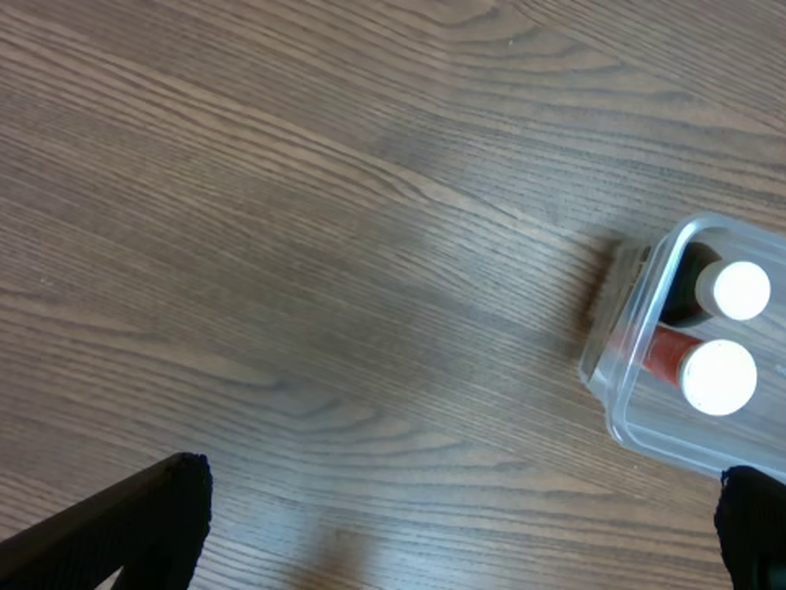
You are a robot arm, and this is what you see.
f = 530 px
Input: How wide should I open the fingers to get around the white cap near (716, 371)?
Output: 35 millimetres
Input: Range to the white cap near (716, 371)?
Output: 237 millimetres
